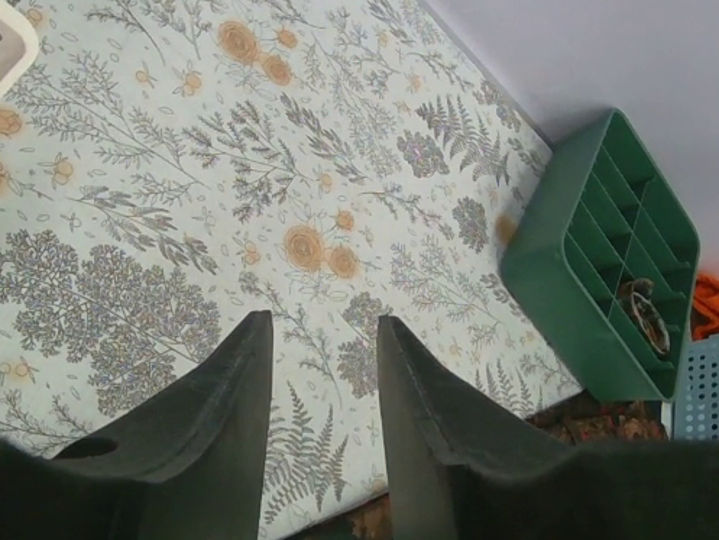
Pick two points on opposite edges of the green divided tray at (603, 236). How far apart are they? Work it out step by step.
True span ~ 27.3 cm
Opposite edges: (546, 170), (676, 376)
Span in the image = sqrt((676 - 546)**2 + (376 - 170)**2) = 244 px
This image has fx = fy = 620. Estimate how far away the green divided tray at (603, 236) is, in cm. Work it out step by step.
Depth = focal length * true span / span in the image = 620 * 27.3 / 244 = 69.4 cm
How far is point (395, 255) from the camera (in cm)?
57.3
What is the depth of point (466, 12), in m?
0.735
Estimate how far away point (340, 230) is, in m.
0.537
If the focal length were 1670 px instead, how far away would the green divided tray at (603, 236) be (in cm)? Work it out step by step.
Depth = focal length * true span / span in the image = 1670 * 27.3 / 244 = 186.8 cm
